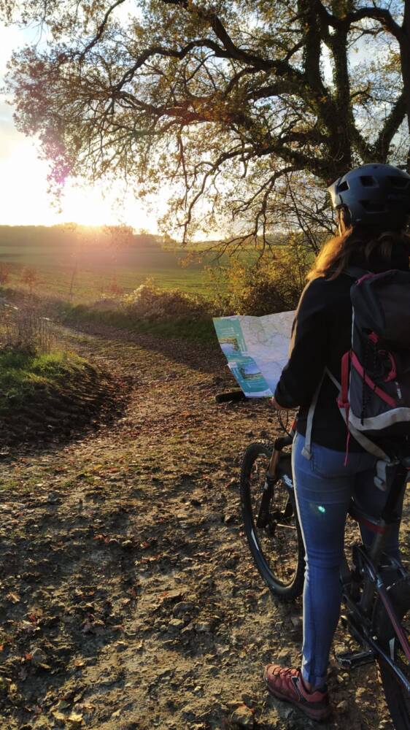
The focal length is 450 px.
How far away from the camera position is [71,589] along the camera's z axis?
3385 millimetres

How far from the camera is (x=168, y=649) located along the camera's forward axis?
2.83m

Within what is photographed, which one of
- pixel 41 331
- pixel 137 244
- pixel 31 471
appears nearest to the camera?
pixel 31 471

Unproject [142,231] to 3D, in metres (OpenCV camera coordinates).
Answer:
(-2.10, -4.48, 15.27)

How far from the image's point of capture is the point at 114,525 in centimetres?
427

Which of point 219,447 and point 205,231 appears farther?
point 205,231

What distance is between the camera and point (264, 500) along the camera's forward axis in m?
3.28

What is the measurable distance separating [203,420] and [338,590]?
579cm

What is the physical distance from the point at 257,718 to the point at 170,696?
0.49 m

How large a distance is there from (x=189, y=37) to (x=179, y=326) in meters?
8.43

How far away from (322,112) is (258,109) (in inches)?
60.5

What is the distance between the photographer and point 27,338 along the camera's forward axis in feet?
33.4

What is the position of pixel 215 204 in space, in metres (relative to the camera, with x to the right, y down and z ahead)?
(0.32, -4.84, 13.73)

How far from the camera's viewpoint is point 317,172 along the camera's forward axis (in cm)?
1143

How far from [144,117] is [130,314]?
856cm

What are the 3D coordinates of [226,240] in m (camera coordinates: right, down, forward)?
(0.67, -3.90, 14.25)

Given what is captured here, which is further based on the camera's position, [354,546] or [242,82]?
[242,82]

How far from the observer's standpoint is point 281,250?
528 inches

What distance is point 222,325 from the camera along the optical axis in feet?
8.25

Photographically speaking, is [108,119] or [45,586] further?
[108,119]

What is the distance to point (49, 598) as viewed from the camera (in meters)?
3.28

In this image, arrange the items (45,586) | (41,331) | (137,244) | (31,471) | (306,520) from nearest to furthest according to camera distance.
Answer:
(306,520), (45,586), (31,471), (41,331), (137,244)

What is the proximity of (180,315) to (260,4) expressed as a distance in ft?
31.3
